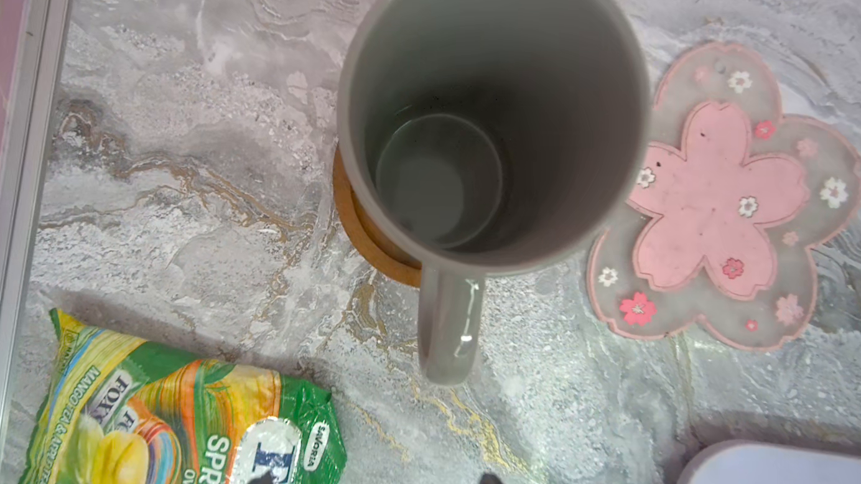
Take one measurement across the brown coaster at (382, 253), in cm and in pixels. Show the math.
True size ≈ 6.5 cm
Edge pixels: (333, 179), (408, 285)
Apparent size = sqrt((408 - 333)^2 + (285 - 179)^2) = 130 px
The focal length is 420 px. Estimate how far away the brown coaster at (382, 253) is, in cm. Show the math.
Distance from the camera = focal length * true size / apparent size = 420 * 6.5 / 130 = 21.0 cm
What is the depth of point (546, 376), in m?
0.23
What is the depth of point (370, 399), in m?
0.23
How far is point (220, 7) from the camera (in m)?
0.23
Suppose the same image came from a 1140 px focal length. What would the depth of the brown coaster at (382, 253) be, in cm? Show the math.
Distance from the camera = focal length * true size / apparent size = 1140 * 6.5 / 130 = 57.0 cm
